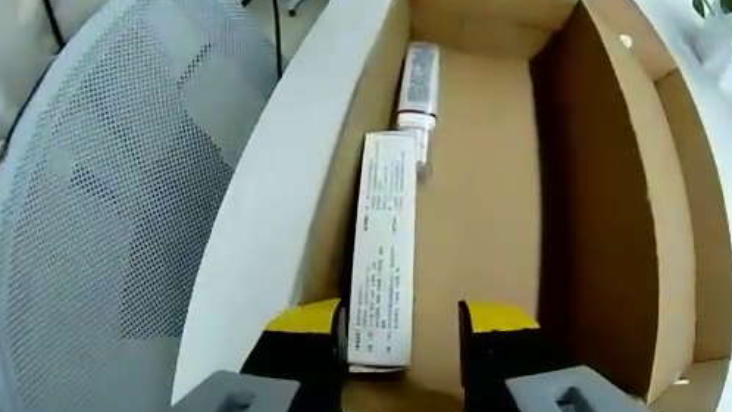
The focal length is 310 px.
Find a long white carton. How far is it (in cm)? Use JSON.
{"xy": [381, 271], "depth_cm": 13.1}
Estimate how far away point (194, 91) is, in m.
0.216
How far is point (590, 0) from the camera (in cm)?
20.4
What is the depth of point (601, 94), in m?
0.174
